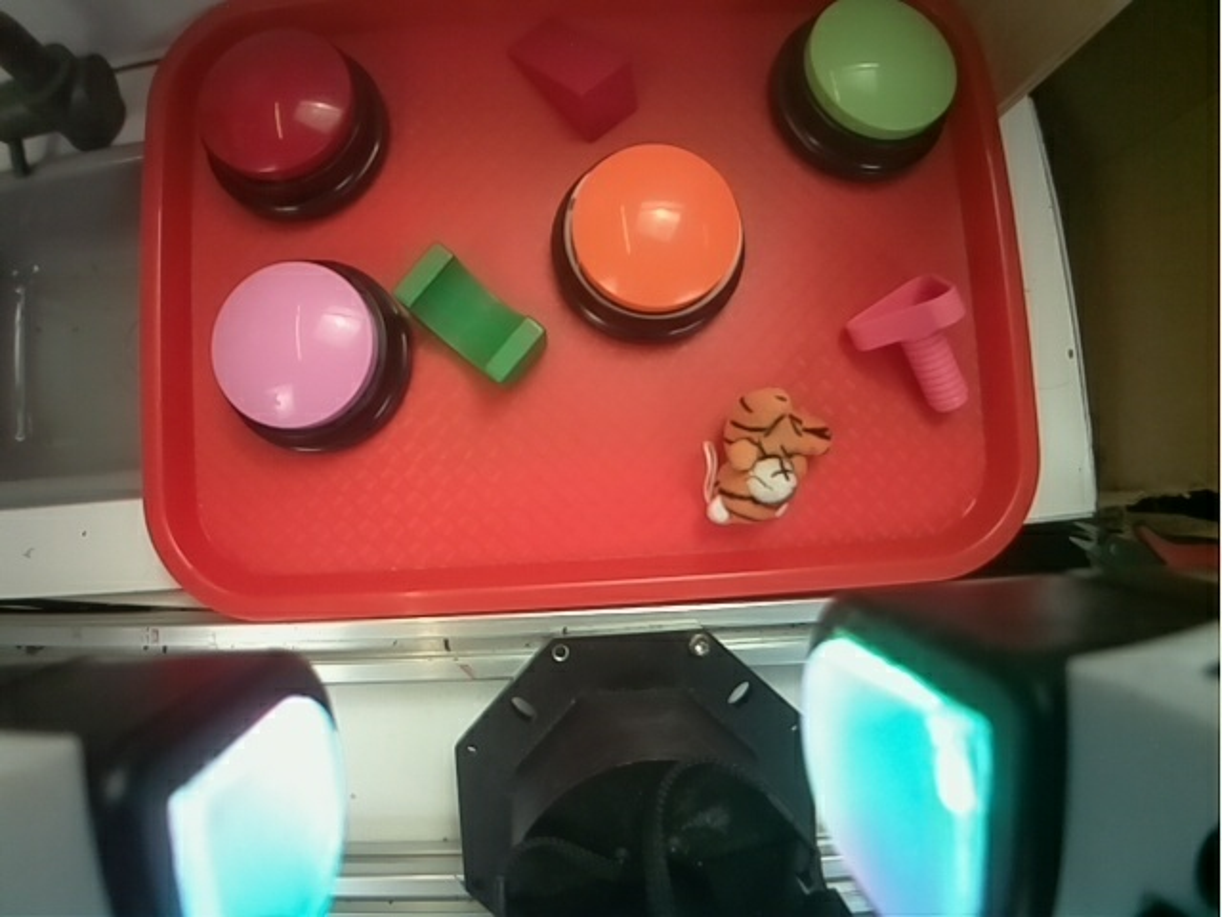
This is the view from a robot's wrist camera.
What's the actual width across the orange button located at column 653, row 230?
Approx. 7.4 cm
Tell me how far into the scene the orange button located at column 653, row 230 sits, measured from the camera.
Approx. 25.9 cm
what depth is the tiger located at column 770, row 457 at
Approx. 26.2 cm
